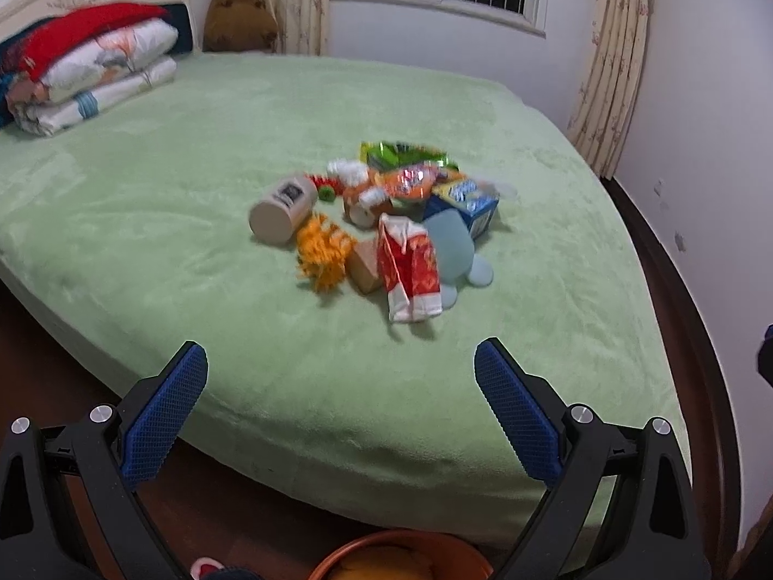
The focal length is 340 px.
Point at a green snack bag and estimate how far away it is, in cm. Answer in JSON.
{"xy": [395, 153], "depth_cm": 43.8}
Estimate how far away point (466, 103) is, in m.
0.921
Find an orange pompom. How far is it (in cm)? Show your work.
Location: (323, 253)
Endpoints: (304, 277), (341, 229)
Size in pixels = sqrt((341 - 304)^2 + (277 - 229)^2) = 61 px
True size ≈ 5.3 cm
Distance = focal length * true size / size in pixels = 340 * 5.3 / 61 = 29.5 cm
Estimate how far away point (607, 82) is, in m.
1.491
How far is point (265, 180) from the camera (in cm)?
43.8
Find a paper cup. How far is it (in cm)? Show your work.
Location: (282, 213)
Endpoints: (263, 195), (302, 223)
Size in pixels = sqrt((302 - 263)^2 + (223 - 195)^2) = 48 px
True size ≈ 4.6 cm
Distance = focal length * true size / size in pixels = 340 * 4.6 / 48 = 32.6 cm
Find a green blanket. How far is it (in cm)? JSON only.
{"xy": [177, 204], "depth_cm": 38.3}
